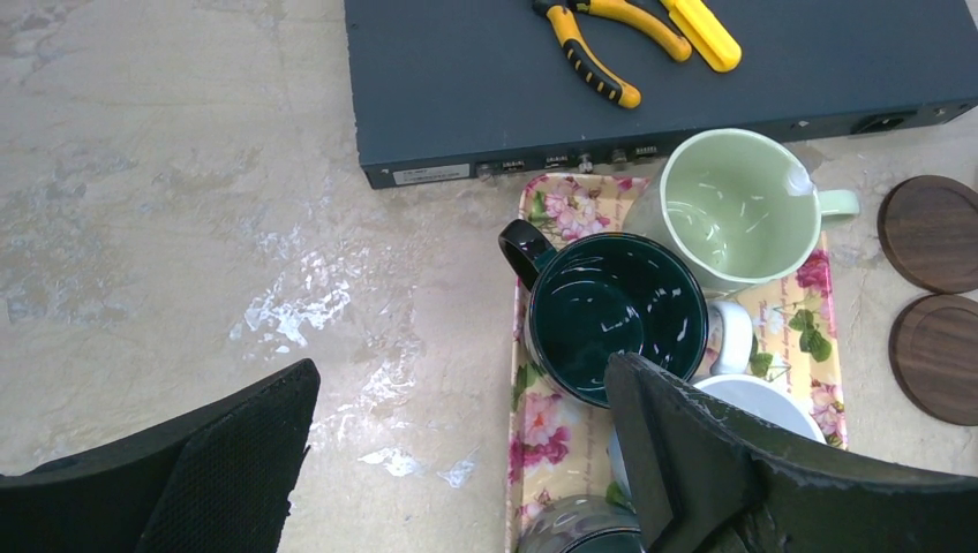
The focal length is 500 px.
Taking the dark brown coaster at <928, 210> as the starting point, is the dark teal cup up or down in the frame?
Down.
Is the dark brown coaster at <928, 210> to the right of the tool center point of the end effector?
Yes.
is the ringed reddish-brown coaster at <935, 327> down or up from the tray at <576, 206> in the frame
Down.
